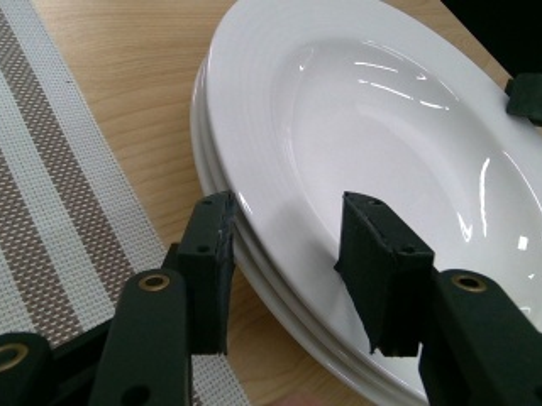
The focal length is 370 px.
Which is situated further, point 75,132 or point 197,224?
point 75,132

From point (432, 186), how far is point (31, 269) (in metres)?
0.193

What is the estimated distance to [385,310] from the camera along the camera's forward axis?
0.074 metres

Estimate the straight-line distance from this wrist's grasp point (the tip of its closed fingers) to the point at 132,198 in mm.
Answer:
67

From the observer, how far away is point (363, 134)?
196mm

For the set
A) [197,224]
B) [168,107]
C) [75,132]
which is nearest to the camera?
[197,224]

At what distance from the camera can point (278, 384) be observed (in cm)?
13.3

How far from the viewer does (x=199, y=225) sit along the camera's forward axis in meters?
0.078

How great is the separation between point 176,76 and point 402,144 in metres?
0.128

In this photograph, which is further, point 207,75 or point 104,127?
point 104,127

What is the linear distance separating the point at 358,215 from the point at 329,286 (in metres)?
0.021

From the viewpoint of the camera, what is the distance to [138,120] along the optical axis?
16.2 centimetres

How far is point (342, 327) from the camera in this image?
3.58 inches

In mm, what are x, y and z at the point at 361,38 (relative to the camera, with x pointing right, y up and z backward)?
(48, 87, -194)

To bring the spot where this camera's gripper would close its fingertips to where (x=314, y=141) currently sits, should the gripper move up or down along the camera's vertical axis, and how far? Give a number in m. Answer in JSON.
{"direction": "up", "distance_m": 0.036}

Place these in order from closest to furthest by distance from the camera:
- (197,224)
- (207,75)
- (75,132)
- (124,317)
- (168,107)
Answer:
(124,317) → (197,224) → (207,75) → (75,132) → (168,107)

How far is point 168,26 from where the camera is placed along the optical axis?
0.671 feet

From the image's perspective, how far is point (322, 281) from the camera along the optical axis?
0.096 m

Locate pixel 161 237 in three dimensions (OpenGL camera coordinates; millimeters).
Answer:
(-42, -13, -139)

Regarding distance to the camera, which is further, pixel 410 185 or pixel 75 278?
pixel 410 185

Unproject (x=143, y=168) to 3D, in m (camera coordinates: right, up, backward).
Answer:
(-0.054, 0.015, -0.151)

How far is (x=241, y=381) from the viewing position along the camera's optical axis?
12.7cm

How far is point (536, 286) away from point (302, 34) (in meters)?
0.165

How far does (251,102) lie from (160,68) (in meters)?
0.089

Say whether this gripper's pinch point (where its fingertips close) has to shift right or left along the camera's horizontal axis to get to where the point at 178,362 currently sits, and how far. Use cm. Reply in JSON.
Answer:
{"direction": "left", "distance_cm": 1.8}

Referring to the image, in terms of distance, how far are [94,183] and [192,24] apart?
129 millimetres

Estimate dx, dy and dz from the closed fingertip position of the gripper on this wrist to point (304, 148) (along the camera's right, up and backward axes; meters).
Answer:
(0.009, 0.031, -0.055)
